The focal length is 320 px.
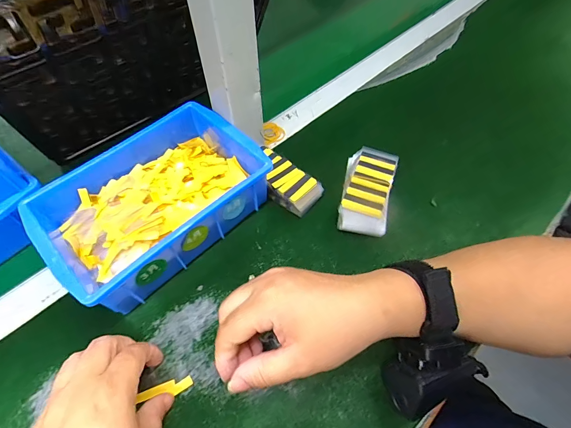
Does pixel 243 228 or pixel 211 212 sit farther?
pixel 243 228

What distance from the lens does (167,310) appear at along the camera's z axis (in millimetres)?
292

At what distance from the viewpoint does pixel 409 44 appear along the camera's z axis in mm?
530

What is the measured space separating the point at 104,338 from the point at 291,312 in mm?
144

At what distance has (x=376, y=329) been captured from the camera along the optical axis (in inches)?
7.84

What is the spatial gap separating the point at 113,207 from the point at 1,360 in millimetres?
154

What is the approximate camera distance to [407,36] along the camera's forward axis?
552 millimetres

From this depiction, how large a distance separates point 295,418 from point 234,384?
6.9 cm

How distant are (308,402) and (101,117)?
0.374m

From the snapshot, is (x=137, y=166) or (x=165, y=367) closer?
(x=165, y=367)

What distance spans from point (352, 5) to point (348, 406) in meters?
1.697

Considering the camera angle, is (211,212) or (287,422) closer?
(287,422)

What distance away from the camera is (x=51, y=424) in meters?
0.180

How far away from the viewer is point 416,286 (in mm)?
215

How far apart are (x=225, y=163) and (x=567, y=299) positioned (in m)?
0.311

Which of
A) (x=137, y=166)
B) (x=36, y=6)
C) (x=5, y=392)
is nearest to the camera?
(x=36, y=6)

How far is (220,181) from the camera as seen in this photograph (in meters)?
0.332

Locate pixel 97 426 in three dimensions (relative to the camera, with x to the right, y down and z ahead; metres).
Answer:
(-0.105, 0.119, 0.178)

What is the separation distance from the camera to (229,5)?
0.806ft

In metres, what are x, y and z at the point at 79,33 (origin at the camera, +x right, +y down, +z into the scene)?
(-0.164, -0.143, 0.253)

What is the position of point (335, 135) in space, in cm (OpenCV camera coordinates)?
(6.7, -10.4, 42.3)

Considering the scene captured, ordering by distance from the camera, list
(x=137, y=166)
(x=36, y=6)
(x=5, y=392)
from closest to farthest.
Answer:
(x=36, y=6)
(x=5, y=392)
(x=137, y=166)

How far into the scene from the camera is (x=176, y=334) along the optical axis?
0.279m
